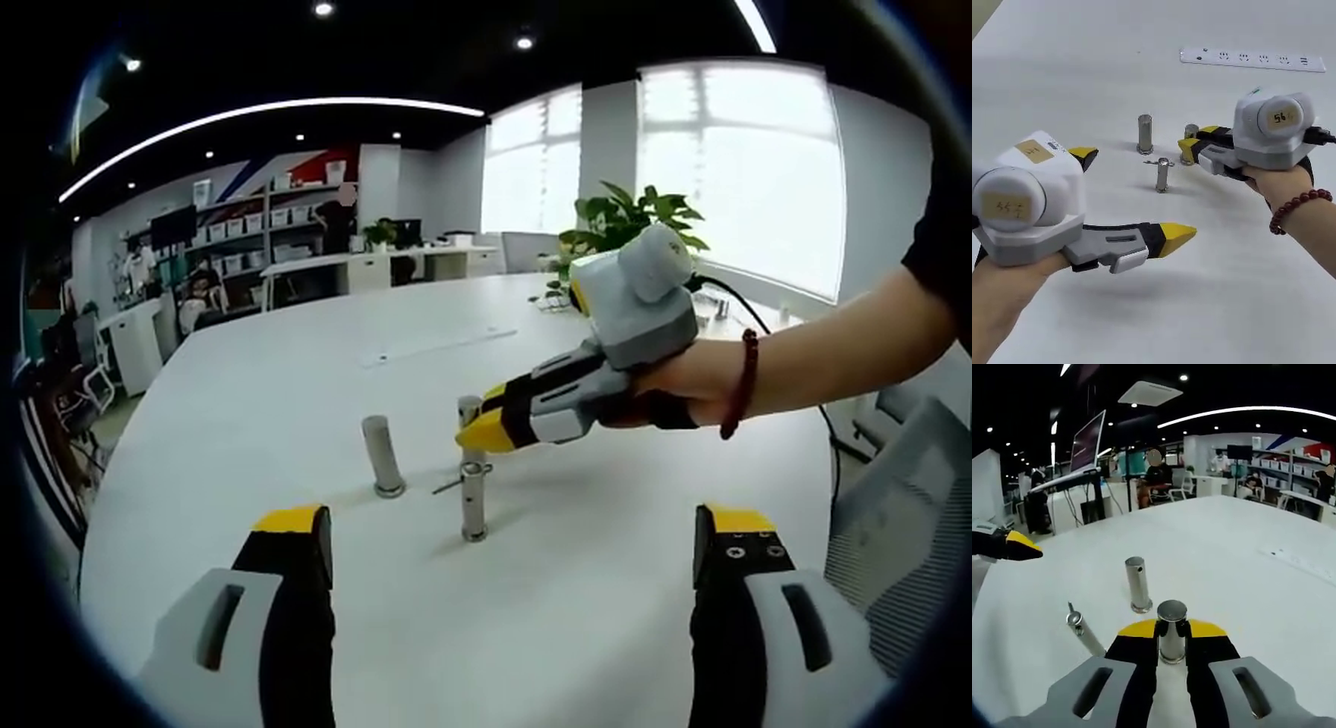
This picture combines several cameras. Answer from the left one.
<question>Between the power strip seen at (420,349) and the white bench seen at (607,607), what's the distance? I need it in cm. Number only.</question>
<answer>45.4</answer>
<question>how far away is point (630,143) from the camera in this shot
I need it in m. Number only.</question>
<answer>2.147</answer>
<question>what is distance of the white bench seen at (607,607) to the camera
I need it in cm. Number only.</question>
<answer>14.8</answer>
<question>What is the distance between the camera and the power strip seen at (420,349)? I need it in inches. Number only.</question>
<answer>20.2</answer>
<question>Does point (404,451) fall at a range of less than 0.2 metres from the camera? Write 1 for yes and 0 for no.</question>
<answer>0</answer>
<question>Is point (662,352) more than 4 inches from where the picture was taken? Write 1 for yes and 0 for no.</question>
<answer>1</answer>
